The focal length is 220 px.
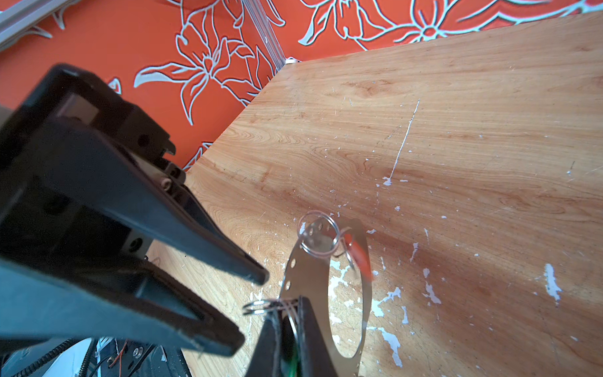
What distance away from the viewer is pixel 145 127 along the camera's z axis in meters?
0.12

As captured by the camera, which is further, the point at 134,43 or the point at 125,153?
the point at 134,43

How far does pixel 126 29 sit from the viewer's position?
0.54 metres

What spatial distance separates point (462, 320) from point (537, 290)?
6.4 cm

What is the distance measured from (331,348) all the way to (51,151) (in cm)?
25.4

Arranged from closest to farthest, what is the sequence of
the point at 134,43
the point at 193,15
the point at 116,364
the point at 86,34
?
the point at 116,364, the point at 86,34, the point at 134,43, the point at 193,15

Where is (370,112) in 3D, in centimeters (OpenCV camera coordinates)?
(13.4, -14.0, 44.1)

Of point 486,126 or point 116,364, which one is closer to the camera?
point 486,126

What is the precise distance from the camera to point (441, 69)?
421 millimetres

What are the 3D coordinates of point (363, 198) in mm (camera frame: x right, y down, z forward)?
(89, 13, 331)

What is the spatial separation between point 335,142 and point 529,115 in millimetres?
263

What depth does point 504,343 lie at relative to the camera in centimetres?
19.1

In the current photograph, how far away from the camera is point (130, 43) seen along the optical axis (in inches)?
21.60

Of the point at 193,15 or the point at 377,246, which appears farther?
the point at 193,15

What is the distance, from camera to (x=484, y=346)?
19.4 centimetres

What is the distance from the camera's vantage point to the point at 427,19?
1.636 ft

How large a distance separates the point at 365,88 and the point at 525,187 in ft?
1.10

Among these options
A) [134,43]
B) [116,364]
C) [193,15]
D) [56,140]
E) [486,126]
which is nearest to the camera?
[56,140]

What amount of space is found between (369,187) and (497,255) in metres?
0.16

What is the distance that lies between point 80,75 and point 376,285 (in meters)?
0.28

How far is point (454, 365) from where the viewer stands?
7.67 inches

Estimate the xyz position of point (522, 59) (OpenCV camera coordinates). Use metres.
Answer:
(0.337, -0.184, 0.354)

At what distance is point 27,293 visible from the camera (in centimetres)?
6.1
